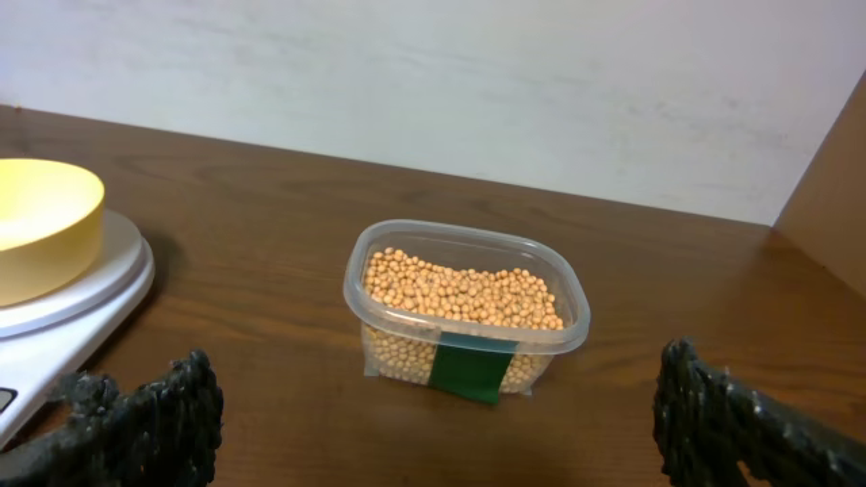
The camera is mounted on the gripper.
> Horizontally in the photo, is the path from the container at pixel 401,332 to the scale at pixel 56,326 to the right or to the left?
left
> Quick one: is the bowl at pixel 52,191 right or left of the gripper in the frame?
left
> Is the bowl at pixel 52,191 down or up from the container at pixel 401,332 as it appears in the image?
up
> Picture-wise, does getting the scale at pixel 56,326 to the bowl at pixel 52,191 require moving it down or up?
up
